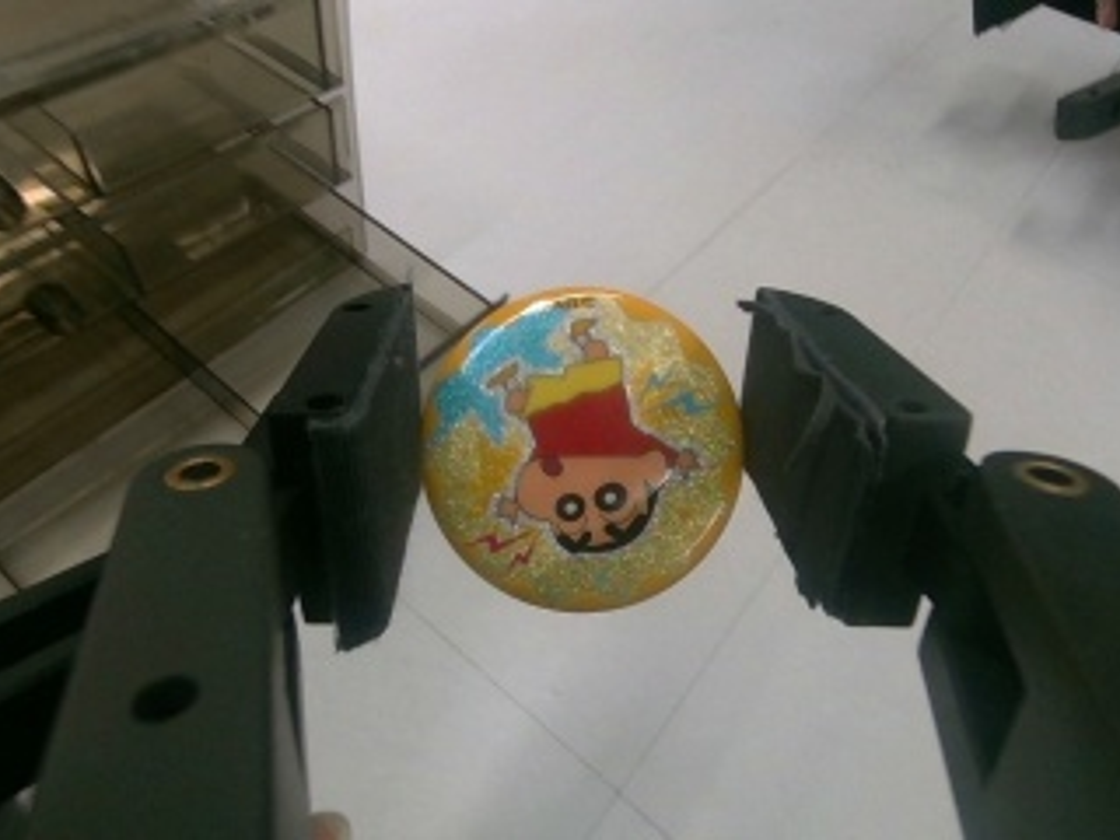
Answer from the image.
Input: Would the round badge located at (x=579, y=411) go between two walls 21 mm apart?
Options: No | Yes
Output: No
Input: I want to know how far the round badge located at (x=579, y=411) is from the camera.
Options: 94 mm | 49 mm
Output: 94 mm
